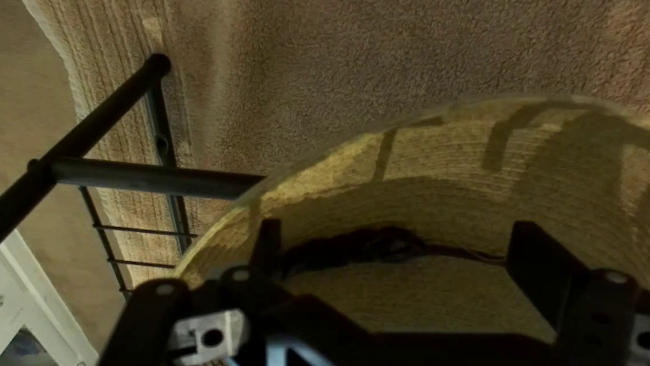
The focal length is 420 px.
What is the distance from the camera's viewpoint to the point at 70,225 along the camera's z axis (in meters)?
1.603

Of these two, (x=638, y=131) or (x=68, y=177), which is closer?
(x=638, y=131)

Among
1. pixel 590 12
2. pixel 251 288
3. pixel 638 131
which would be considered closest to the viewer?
pixel 251 288

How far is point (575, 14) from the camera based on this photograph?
0.283m

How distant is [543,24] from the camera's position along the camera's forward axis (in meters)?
0.288

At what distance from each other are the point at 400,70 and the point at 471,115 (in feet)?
0.523

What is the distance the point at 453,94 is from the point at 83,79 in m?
0.296

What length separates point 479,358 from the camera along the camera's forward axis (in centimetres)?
8.8

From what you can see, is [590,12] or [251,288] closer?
[251,288]

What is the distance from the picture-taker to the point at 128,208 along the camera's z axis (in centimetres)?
43.1

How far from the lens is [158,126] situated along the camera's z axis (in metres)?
0.341

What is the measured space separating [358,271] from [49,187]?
6.45 inches

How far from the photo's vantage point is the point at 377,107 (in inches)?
13.17

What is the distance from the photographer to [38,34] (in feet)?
3.789

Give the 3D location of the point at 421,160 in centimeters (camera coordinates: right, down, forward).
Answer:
(4.2, -1.0, 18.5)

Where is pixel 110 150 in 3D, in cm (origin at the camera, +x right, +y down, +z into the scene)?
(-19.6, -3.0, 38.3)

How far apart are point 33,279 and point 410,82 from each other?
1985 millimetres

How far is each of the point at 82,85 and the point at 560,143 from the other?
0.349 metres

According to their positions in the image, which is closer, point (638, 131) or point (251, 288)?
point (251, 288)

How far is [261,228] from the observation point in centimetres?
14.5

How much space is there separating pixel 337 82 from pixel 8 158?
5.157 ft

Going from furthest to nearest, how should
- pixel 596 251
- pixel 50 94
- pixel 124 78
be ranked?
pixel 50 94, pixel 124 78, pixel 596 251

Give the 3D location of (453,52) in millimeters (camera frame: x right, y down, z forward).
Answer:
(91, -93, 304)
